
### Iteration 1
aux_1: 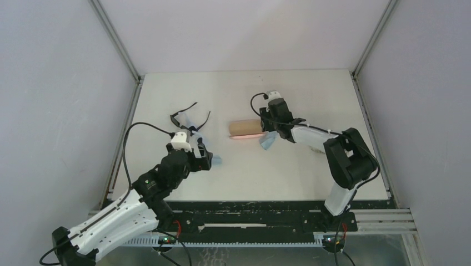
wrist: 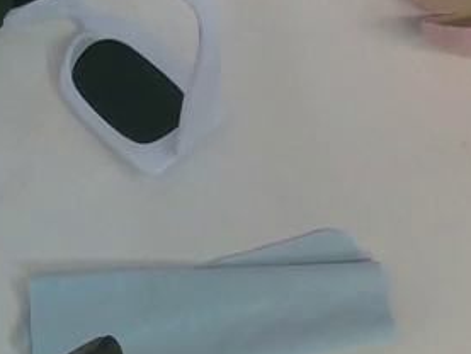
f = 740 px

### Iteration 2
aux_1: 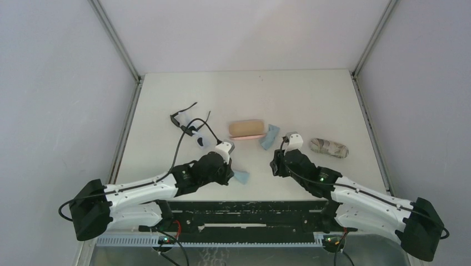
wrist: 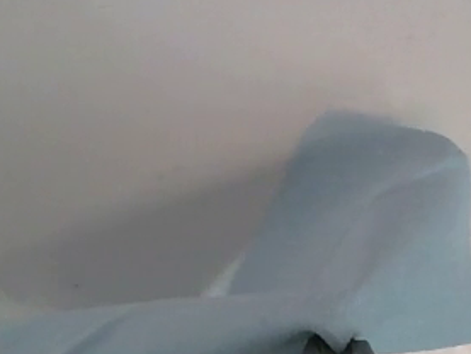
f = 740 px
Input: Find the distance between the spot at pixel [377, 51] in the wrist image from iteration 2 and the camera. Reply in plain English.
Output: Approximately 22.2 cm.
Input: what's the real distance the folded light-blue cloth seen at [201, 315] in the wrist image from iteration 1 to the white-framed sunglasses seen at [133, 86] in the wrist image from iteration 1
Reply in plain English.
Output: Somewhere around 9.8 cm.
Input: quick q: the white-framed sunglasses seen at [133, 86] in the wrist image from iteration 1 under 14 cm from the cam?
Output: no
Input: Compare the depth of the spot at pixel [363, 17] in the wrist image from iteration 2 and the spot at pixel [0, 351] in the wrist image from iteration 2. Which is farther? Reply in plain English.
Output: The spot at pixel [363, 17] in the wrist image from iteration 2 is the farther one.
